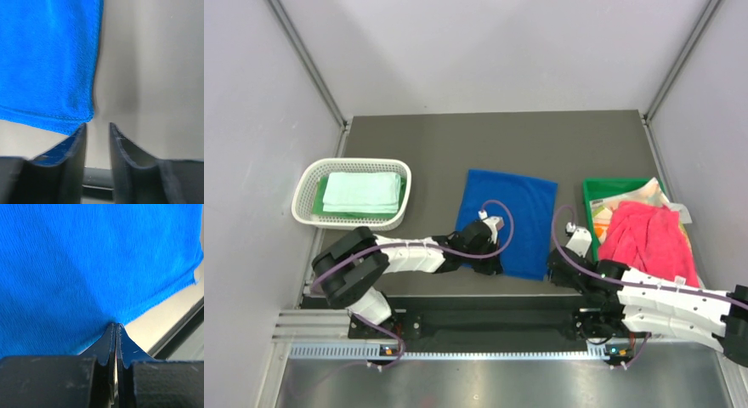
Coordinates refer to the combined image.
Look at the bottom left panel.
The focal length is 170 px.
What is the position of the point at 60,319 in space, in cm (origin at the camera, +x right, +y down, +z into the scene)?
(-3.0, 0.9, 12.2)

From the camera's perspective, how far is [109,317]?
14.4cm

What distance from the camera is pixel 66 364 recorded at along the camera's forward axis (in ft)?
0.111

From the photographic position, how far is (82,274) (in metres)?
0.120

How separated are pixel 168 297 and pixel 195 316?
3.13 inches

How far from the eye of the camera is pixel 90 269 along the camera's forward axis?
121mm

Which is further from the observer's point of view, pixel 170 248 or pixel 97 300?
pixel 170 248

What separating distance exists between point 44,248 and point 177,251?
0.124m

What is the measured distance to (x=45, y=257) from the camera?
10.5 centimetres

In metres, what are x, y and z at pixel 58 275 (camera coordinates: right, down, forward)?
(-0.029, -0.020, 0.112)

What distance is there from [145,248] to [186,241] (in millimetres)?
53

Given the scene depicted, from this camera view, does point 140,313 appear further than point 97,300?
Yes

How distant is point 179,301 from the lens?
0.637 ft

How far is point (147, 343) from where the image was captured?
0.188 metres

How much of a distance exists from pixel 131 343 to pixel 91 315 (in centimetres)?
4.8

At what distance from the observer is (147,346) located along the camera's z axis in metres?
0.190

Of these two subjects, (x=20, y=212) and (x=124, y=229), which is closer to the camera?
(x=20, y=212)

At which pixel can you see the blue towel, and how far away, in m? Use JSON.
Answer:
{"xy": [82, 267], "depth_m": 0.119}
